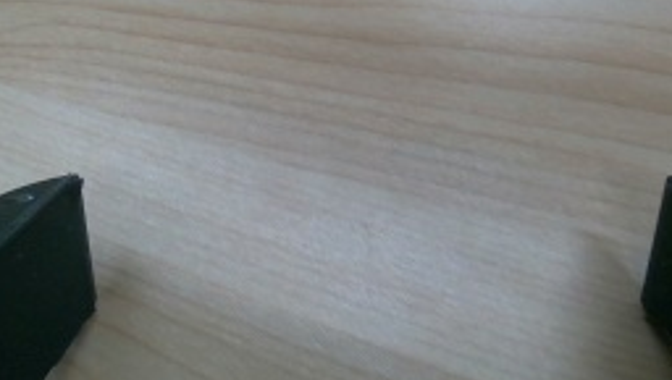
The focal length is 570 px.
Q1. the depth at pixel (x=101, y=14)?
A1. 12.0 cm

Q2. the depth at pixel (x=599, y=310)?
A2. 9.8 cm

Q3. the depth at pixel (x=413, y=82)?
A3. 11.6 cm

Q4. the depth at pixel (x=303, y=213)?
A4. 10.3 cm

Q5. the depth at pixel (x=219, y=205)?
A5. 10.3 cm

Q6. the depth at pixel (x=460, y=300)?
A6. 9.8 cm

